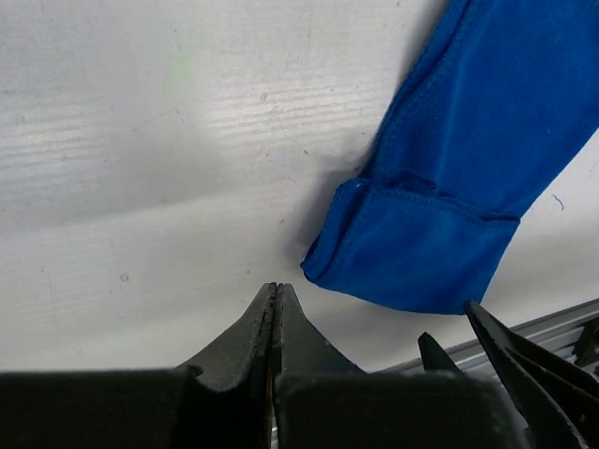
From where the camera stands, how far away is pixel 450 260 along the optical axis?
0.264 meters

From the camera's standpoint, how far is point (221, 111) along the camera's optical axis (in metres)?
0.172

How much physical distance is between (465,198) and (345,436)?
24.0 cm

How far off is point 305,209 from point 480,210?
122 mm

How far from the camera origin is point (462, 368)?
36.1 cm

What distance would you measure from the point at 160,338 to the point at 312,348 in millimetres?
167

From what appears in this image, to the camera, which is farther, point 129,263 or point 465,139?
point 465,139

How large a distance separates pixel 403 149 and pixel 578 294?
0.294m

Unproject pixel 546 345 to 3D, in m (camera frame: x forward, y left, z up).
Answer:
(0.398, -0.257, -0.125)

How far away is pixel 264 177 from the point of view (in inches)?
7.69

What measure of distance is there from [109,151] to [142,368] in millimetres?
138

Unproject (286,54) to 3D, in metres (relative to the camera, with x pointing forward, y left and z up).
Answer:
(0.168, 0.006, 0.075)

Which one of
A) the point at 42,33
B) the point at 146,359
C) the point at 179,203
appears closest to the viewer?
the point at 42,33

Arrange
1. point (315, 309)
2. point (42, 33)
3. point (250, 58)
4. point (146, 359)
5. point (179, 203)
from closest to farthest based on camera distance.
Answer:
point (42, 33)
point (250, 58)
point (179, 203)
point (146, 359)
point (315, 309)

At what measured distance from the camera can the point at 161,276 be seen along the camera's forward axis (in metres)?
0.204

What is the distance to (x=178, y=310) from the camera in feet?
0.720

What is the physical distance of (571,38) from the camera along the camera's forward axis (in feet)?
0.690

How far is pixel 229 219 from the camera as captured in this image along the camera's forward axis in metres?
0.200

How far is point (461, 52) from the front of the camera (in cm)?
18.9

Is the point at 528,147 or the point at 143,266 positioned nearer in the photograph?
the point at 143,266

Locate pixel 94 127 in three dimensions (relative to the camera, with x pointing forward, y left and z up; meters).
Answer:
(0.158, 0.084, 0.040)
